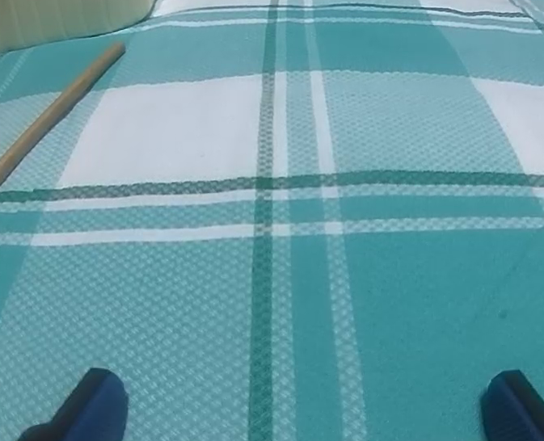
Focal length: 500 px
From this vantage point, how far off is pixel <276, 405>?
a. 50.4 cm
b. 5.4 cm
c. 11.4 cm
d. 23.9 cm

c.

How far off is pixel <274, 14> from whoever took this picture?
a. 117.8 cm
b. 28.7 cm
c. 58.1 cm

b.

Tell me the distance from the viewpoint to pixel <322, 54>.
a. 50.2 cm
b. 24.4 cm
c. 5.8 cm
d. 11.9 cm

b.

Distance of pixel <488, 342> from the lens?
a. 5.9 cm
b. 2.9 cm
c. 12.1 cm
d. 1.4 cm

c.

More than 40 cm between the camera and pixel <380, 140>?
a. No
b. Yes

a.

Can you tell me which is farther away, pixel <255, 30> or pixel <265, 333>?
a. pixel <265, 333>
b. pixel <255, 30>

b.

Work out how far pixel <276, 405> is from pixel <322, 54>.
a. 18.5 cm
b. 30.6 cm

a.

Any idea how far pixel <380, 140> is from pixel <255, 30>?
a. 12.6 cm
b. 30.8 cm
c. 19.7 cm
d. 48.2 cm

a.

